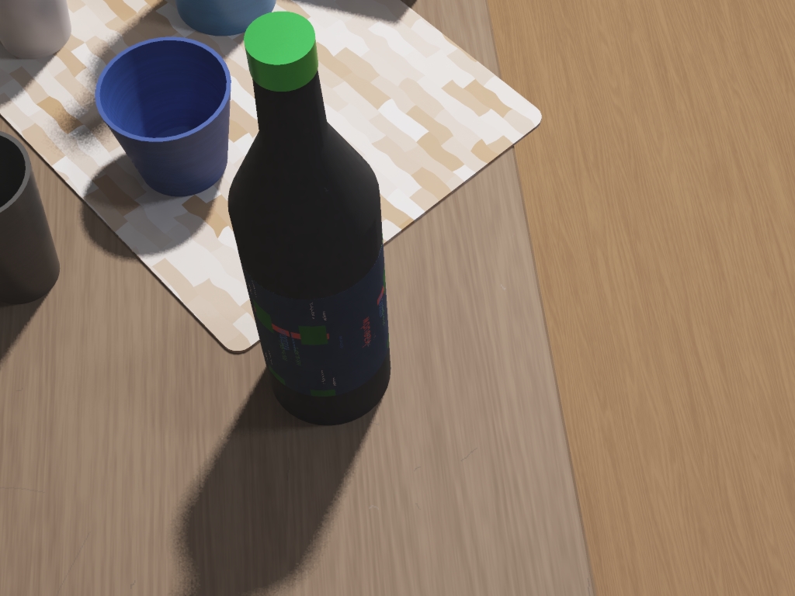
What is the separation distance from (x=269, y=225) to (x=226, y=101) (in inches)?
8.77

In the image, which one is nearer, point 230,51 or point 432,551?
point 432,551

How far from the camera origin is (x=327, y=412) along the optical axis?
0.745m

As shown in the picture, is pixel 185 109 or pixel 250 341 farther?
pixel 185 109

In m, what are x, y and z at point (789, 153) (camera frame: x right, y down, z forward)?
(0.557, -0.206, 1.771)

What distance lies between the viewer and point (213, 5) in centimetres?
89.7

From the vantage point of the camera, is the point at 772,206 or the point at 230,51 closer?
the point at 230,51

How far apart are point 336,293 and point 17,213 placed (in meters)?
0.220

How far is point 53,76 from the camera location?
907mm

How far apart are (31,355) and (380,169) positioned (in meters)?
0.262

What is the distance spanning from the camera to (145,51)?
82.2cm

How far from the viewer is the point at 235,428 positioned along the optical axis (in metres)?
0.762

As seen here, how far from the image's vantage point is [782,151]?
5.815 feet

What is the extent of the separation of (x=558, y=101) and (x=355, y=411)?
1163 millimetres

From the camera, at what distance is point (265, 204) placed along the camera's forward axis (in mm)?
588

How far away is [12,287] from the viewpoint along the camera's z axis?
790 mm

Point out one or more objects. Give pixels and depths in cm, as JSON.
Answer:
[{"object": "cup", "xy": [167, 106], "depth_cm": 86.0}]

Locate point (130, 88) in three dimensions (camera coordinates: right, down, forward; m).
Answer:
(-0.178, -0.140, 0.832)
